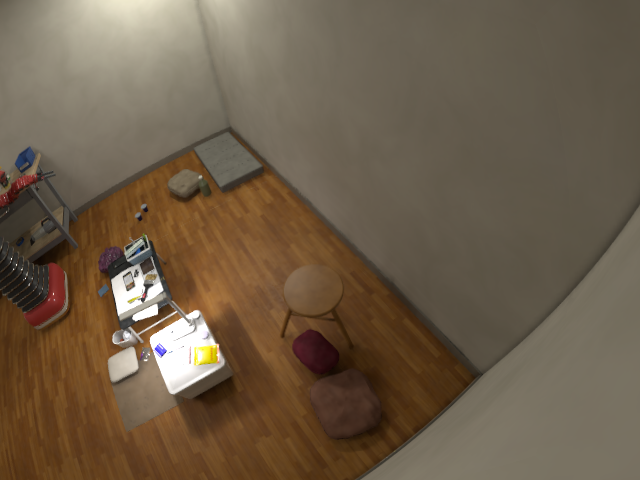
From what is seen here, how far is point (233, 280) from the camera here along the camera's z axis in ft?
6.993

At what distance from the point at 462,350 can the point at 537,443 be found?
1.550m

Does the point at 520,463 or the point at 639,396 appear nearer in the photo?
the point at 639,396

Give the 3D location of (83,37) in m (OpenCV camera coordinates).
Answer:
(-2.080, -1.781, 1.850)

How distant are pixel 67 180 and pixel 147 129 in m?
1.029

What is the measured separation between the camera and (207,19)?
2305 mm

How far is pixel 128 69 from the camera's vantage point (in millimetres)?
2320

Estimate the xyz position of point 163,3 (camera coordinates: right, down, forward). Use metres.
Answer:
(-1.428, -2.158, 2.098)

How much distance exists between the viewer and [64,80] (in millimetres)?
1973

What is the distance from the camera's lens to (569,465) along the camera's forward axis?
12.4 cm

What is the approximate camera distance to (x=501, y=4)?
21.93 inches

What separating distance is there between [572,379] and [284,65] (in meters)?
1.906

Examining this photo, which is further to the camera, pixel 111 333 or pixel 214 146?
pixel 214 146

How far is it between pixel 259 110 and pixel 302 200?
2.679 ft

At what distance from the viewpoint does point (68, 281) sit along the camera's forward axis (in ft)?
7.216

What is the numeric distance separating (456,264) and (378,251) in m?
0.639

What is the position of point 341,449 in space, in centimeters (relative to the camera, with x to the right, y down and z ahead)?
(11.0, 107.3, 138.9)

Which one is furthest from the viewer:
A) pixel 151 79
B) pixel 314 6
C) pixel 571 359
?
pixel 151 79

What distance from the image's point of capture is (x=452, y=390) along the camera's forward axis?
1520 millimetres

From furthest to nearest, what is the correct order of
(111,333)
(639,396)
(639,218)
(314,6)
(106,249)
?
1. (106,249)
2. (111,333)
3. (314,6)
4. (639,218)
5. (639,396)

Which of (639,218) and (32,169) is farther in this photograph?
(32,169)

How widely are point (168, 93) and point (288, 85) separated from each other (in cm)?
173.5

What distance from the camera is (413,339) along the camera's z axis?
5.736 ft
